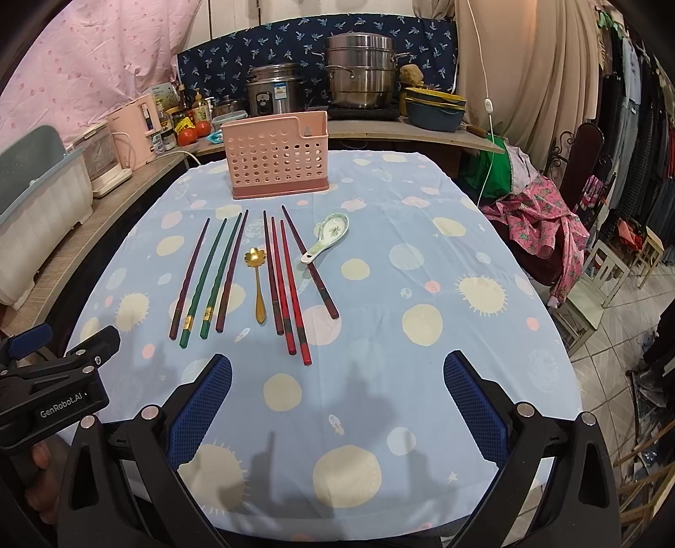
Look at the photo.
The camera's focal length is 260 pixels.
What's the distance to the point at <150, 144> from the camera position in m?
0.630
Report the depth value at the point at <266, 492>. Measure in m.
0.148
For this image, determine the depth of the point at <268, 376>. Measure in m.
0.222
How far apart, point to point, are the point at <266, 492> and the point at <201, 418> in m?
0.133
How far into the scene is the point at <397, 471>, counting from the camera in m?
0.161
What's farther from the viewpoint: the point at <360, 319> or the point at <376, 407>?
point at <360, 319>
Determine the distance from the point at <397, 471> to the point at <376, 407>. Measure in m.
0.059
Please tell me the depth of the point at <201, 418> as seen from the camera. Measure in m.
0.077
